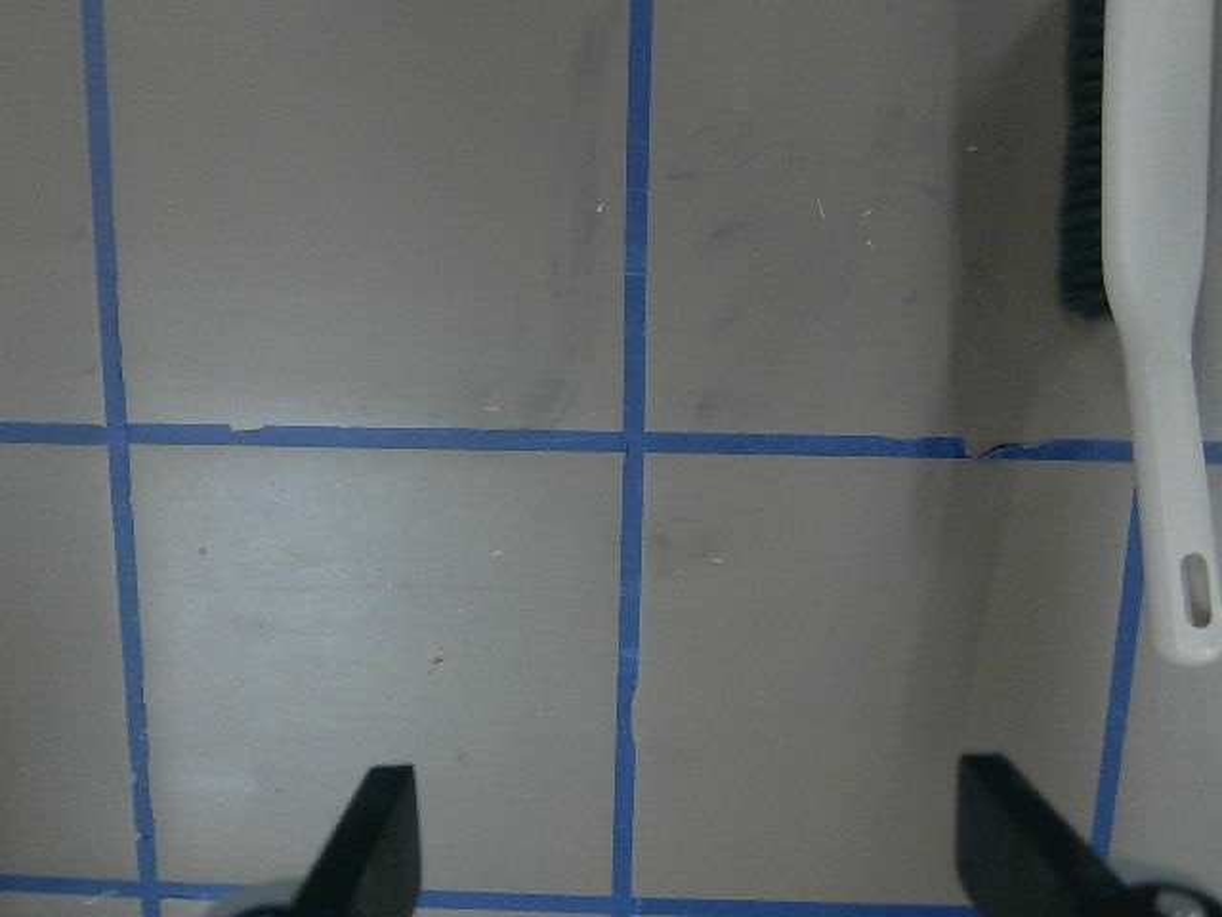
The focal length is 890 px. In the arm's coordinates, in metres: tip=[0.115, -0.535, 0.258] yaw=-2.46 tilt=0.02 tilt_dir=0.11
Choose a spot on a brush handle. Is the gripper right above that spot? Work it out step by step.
Brush handle: at (1173, 491)
Where the gripper would land: (655, 532)
Gap right in the picture ~ 0.197 m
Gap up in the picture ~ 0.026 m
Picture right, in the arm's axes = (cos(yaw), sin(yaw)) = (cos(-2.46), sin(-2.46)) = (-0.777, -0.630)
Picture up, in the arm's axes = (-sin(yaw), cos(yaw)) = (0.630, -0.777)
Move = gap right * picture right + gap up * picture up = 0.197 * (-0.777, -0.630) + 0.026 * (0.630, -0.777) = (-0.137, -0.144) m
Goal = tip + move = (0.115, -0.535) + (-0.137, -0.144) = (-0.022, -0.679) m
Length of the move = sqrt((-0.137)**2 + (-0.144)**2) = 0.199 m
Lined up (within 0.02 m)? 0.199 >= 0.02, so no
